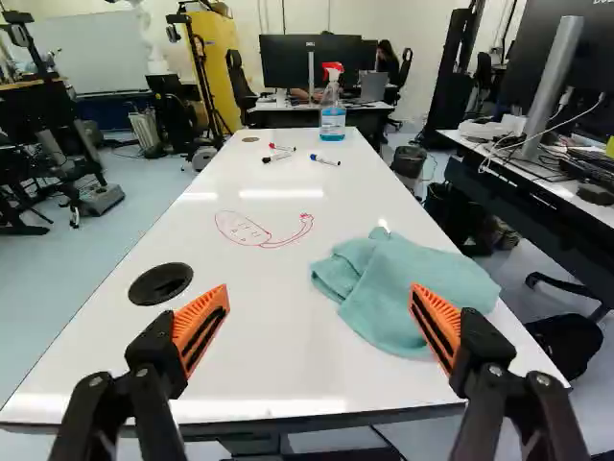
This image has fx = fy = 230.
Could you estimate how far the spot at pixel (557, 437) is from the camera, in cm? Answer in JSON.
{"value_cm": 7.7}

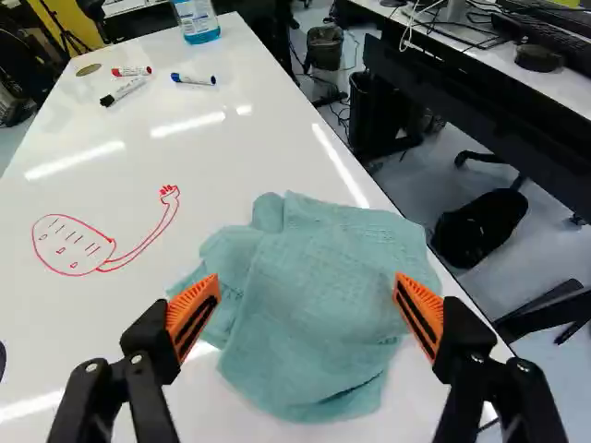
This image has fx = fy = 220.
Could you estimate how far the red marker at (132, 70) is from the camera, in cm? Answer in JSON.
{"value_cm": 55.3}

